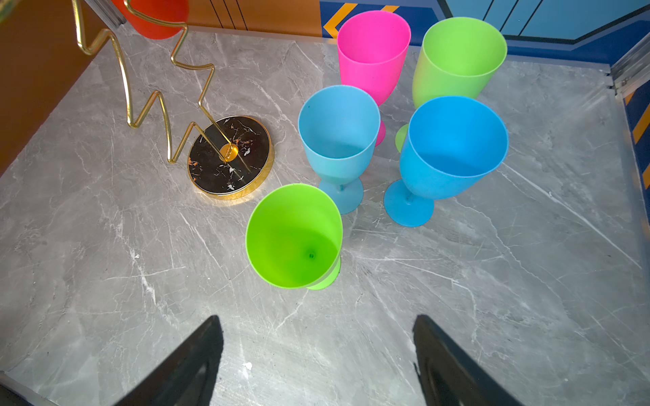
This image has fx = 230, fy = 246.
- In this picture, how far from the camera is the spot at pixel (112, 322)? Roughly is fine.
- 0.35 m
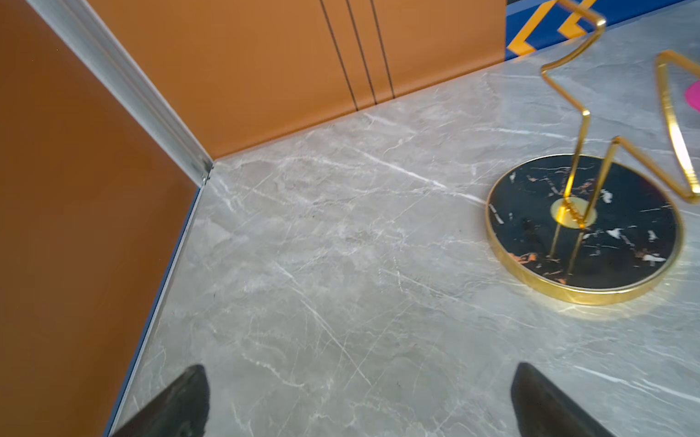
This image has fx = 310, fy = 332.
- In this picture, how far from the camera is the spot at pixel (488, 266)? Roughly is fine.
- 0.31 m
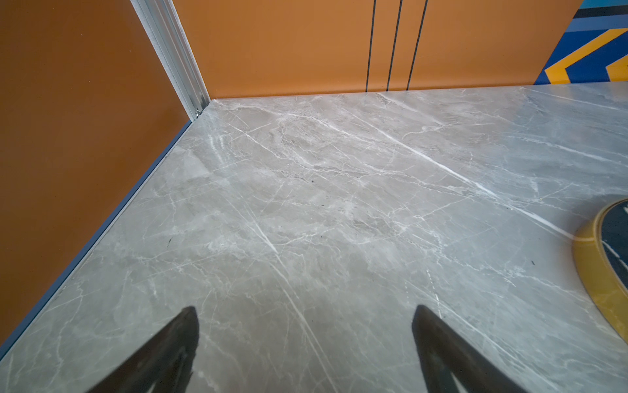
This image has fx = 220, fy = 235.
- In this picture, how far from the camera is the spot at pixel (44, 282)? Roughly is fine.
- 0.21 m
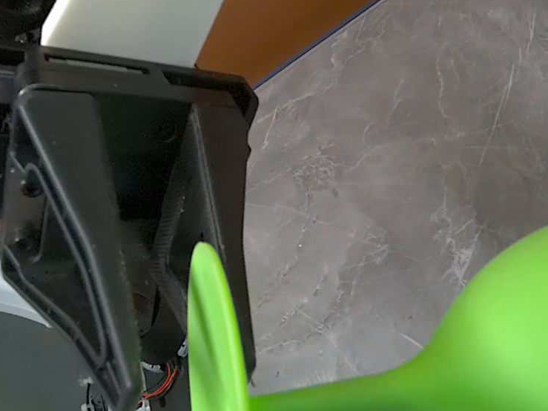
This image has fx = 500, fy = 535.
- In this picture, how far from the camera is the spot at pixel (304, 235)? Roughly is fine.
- 0.51 m
